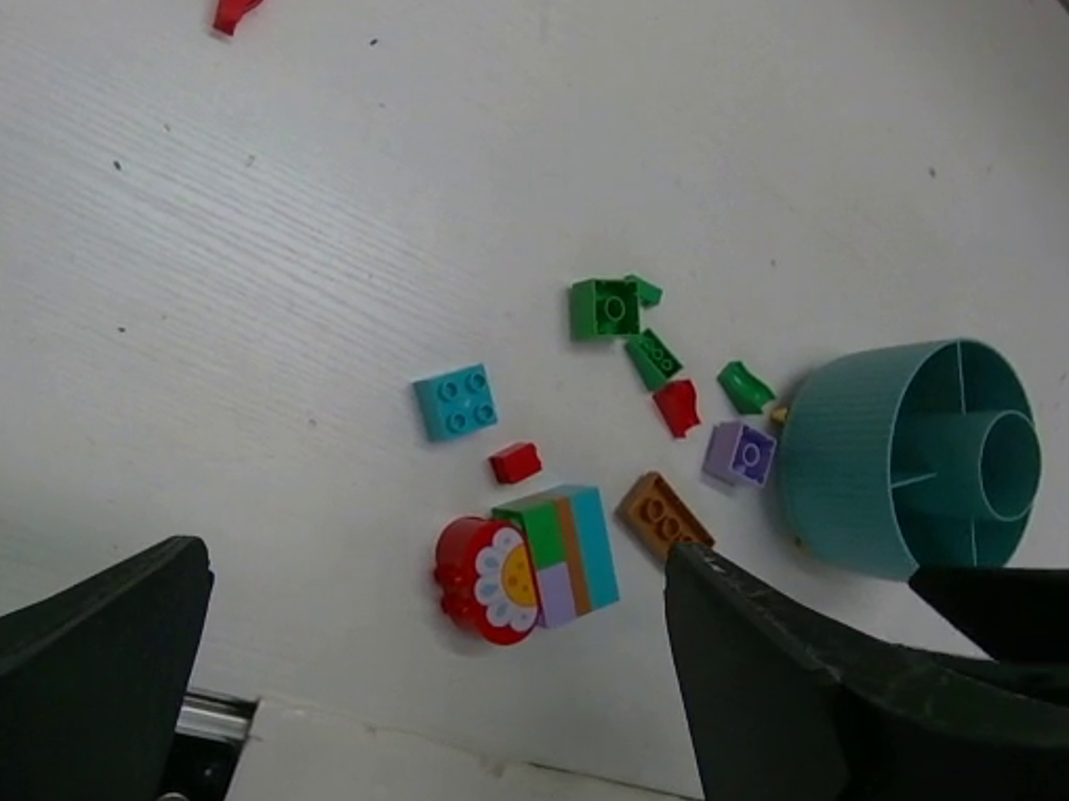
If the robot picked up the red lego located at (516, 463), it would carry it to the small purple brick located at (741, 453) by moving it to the right in the frame.
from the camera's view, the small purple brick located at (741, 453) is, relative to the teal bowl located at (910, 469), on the left.
